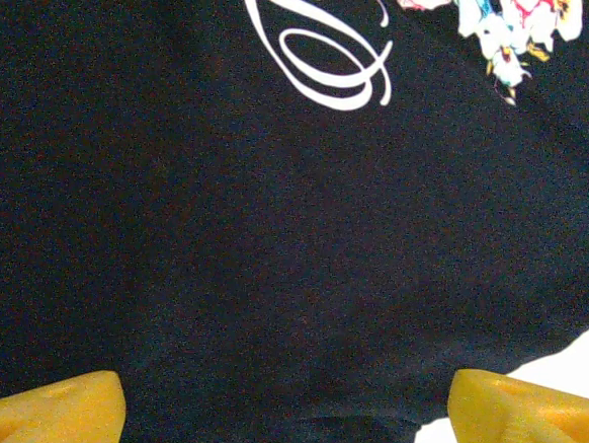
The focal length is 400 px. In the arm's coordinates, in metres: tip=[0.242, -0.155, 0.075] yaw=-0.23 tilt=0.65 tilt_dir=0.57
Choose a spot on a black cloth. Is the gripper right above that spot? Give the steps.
Black cloth: pixel (259, 254)
Spot straight below the gripper: (216, 342)
Gap right in the image ≈ 0.016 m
Gap up in the image ≈ 0.031 m
Image right, in the arm's axes = (cos(yaw), sin(yaw)) = (cos(-0.23), sin(-0.23)) = (0.974, -0.228)
Image up, in the arm's axes = (-sin(yaw), cos(yaw)) = (0.228, 0.974)
Move = gap right · image right + gap up · image up = 0.016 · (0.974, -0.228) + 0.031 · (0.228, 0.974) = (0.023, 0.027) m
Goal = tip + move = (0.242, -0.155) + (0.023, 0.027) = (0.265, -0.128) m
Length of the move = √(0.023² + 0.027²) = 0.035 m
Lined up (within 0.02 m)? 0.035 ≥ 0.02, so no
